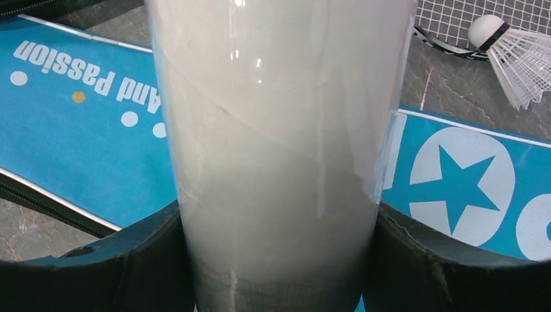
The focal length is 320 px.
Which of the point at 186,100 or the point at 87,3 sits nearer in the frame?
the point at 186,100

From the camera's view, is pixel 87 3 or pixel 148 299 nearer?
pixel 148 299

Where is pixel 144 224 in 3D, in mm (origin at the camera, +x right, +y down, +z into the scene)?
(-39, 21, 97)

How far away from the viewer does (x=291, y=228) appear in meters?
0.076

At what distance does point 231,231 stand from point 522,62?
0.279 metres

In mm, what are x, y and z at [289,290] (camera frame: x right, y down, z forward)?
(4, 36, 85)

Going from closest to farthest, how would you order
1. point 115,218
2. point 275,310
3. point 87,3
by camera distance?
point 275,310
point 115,218
point 87,3

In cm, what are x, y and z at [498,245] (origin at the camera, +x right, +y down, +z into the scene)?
(19.1, 7.7, 26.9)

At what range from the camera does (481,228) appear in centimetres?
26.8

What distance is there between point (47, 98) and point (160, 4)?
21.9 centimetres

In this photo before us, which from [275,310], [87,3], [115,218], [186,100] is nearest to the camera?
[186,100]

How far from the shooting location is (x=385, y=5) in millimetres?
60

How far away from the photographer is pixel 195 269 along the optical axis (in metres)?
0.099

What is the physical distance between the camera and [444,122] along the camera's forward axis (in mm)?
271

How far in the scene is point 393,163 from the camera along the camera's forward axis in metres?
0.266

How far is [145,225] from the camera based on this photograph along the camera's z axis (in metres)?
0.096

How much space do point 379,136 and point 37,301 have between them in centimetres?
7.1

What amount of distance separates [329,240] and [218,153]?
36 mm

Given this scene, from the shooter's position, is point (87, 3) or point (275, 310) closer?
point (275, 310)

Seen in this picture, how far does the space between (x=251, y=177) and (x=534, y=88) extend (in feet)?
0.896

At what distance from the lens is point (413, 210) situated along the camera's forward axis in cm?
26.6

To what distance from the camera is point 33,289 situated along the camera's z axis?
4.8cm

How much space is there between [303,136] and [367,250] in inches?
2.10
